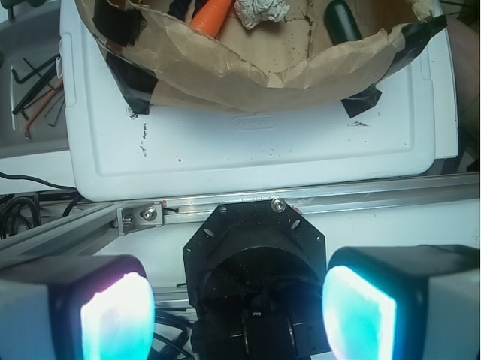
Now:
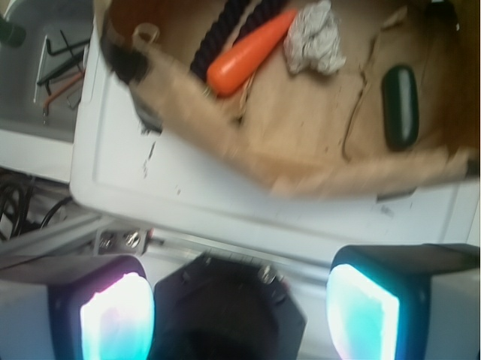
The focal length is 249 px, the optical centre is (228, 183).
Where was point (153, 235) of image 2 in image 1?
[167, 206]
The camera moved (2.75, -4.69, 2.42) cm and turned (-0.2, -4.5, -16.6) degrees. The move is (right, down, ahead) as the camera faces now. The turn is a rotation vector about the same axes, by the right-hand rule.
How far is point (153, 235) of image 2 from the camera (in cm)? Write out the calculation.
Same point in image 1: (167, 206)
Lens distortion: small
Corrected for the turn = (167, 206) rotated by (0.2, 4.5, 16.6) degrees = (183, 189)
Shift in y = 189 - 235 = -46 px
Pixels from centre = 189 - 183 = 6 px
Depth = (focal length × move down - pixels from centre × move ahead) / shift = (249 × (-4.69) - 6 × 2.42) / (-46) = (-1167.81 - 14.52) / (-46) = -1182.33 / (-46) = 25.7 cm
